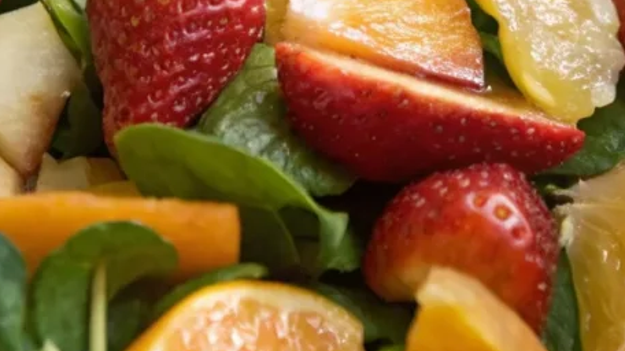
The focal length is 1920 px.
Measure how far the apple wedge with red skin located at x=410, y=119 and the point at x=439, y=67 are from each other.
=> about 0.017m
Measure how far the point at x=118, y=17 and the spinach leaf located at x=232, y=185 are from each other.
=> about 0.039m
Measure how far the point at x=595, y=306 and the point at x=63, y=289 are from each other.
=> about 0.094m
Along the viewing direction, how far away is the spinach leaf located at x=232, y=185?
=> about 0.330m
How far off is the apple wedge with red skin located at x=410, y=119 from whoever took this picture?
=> about 0.337m
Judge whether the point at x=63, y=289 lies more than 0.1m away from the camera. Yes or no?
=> yes
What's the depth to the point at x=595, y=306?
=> about 0.337m
